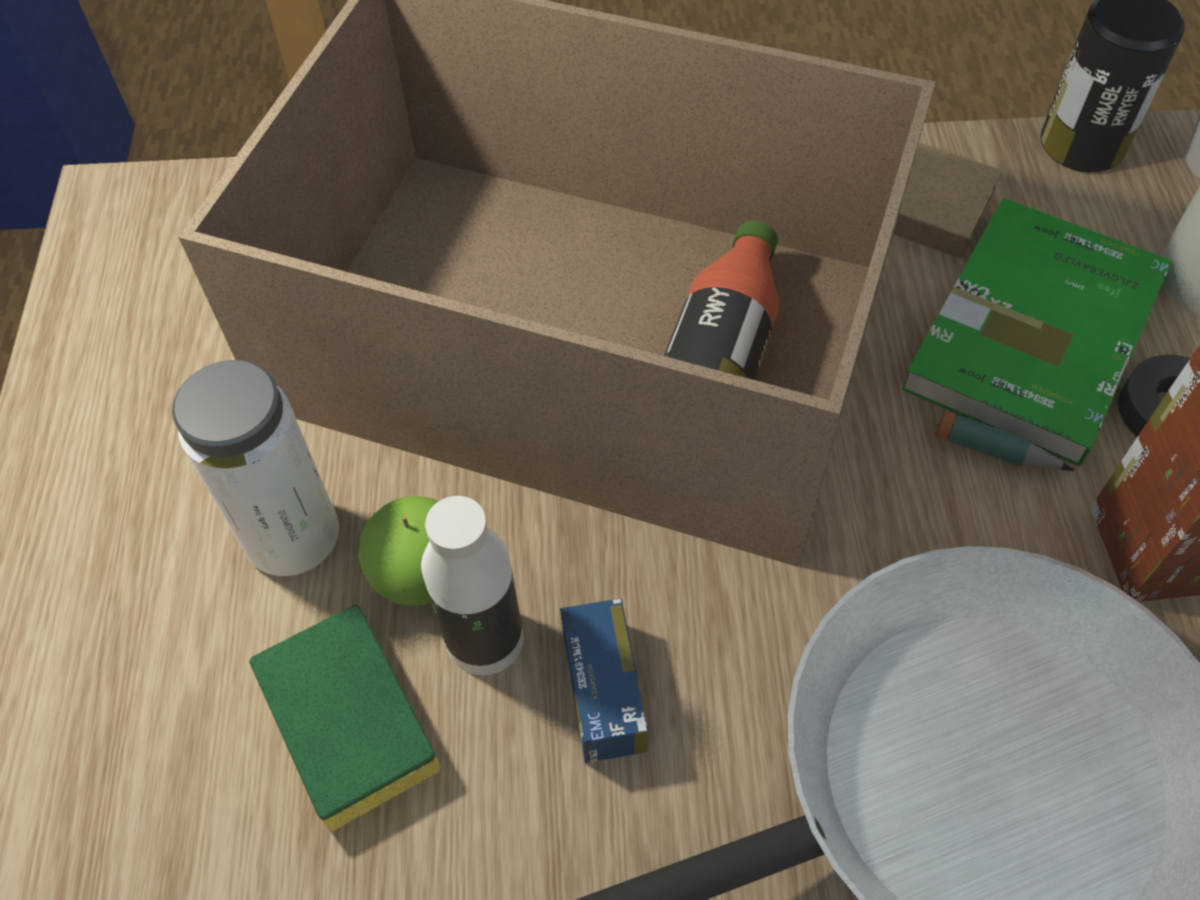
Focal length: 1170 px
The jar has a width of 58 millimeters.
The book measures 124 millimeters across.
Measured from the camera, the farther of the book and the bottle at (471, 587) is the book.
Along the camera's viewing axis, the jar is 628 millimeters out.
